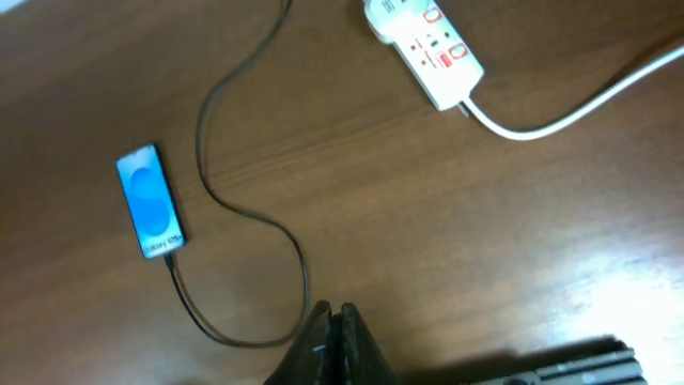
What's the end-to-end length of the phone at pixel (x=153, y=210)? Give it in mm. 158 mm
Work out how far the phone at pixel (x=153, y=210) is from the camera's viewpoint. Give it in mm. 505 mm
